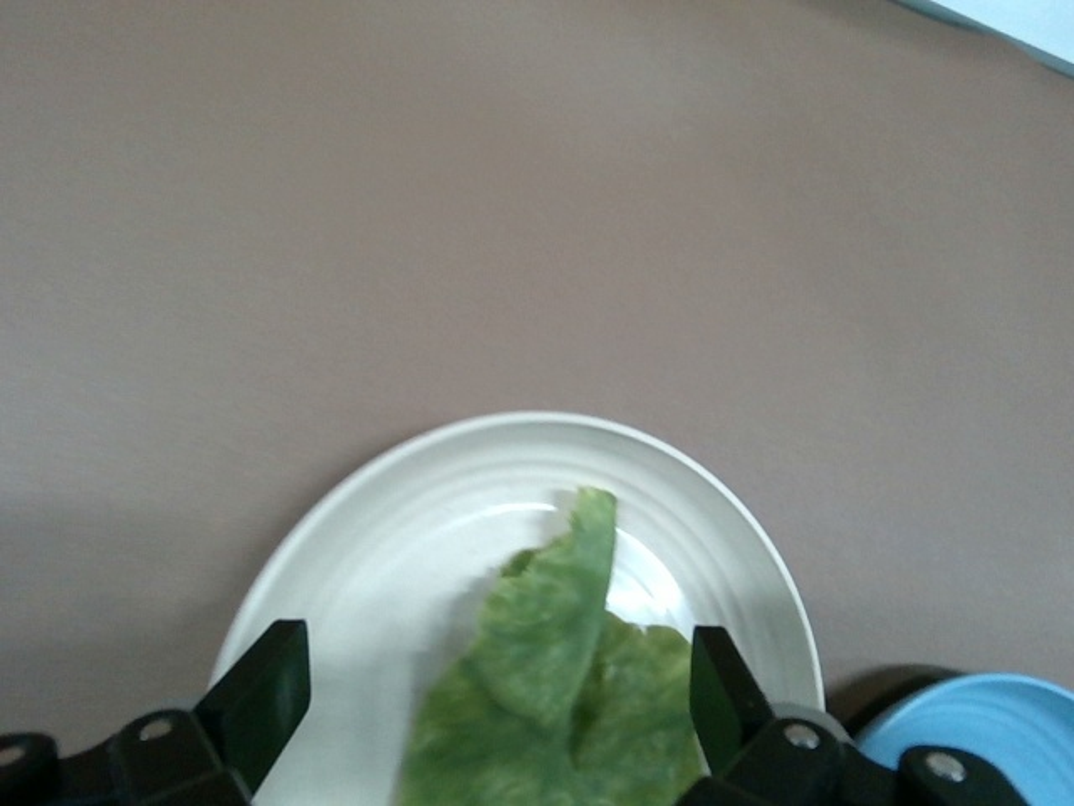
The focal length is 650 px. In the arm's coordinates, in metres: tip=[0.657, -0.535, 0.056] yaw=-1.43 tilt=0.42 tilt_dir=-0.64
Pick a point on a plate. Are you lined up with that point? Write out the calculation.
Plate: at (386, 538)
Spot straight below the gripper: (473, 638)
Offset right in the image ≈ -0.026 m
Offset up in the image ≈ 0.031 m
Image right, in the arm's axes = (cos(yaw), sin(yaw)) = (cos(-1.43), sin(-1.43)) = (0.140, -0.990)
Image up, in the arm's axes = (-sin(yaw), cos(yaw)) = (0.990, 0.140)
Move = offset right × image right + offset up × image up = -0.026 × (0.140, -0.990) + 0.031 × (0.990, 0.140) = (0.027, 0.030) m
Goal = tip + move = (0.657, -0.535) + (0.027, 0.030) = (0.684, -0.505) m
Length of the move = √(0.027² + 0.030²) = 0.040 m
Lined up (within 0.02 m)? 0.040 ≥ 0.02, so no
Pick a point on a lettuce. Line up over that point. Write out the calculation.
Lettuce: at (563, 682)
Spot straight below the gripper: (473, 638)
Offset right in the image ≈ 0.026 m
Offset up in the image ≈ -0.013 m
Image right, in the arm's axes = (cos(yaw), sin(yaw)) = (cos(-1.43), sin(-1.43)) = (0.140, -0.990)
Image up, in the arm's axes = (-sin(yaw), cos(yaw)) = (0.990, 0.140)
Move = offset right × image right + offset up × image up = 0.026 × (0.140, -0.990) + (-0.013) × (0.990, 0.140) = (-0.009, -0.028) m
Goal = tip + move = (0.657, -0.535) + (-0.009, -0.028) = (0.648, -0.563) m
Length of the move = √((-0.009)² + (-0.028)²) = 0.029 m
Lined up before the move (within 0.02 m)? 0.029 ≥ 0.02, so no
